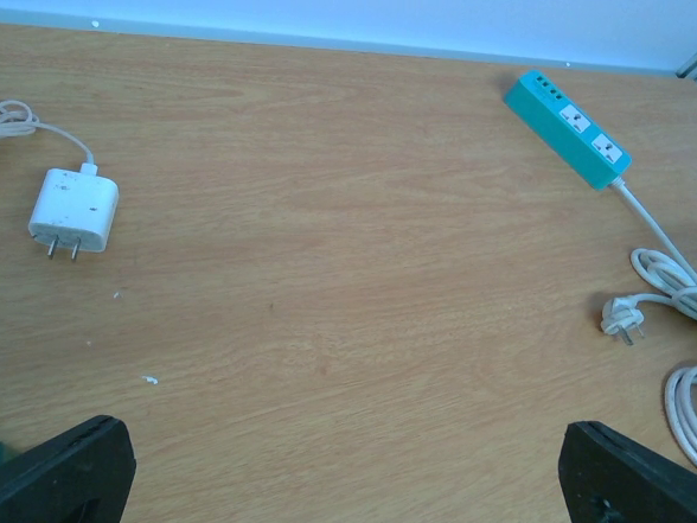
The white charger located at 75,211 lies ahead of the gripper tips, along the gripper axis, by 20.0 centimeters.
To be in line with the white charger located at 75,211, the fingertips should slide 16.9 centimeters left.
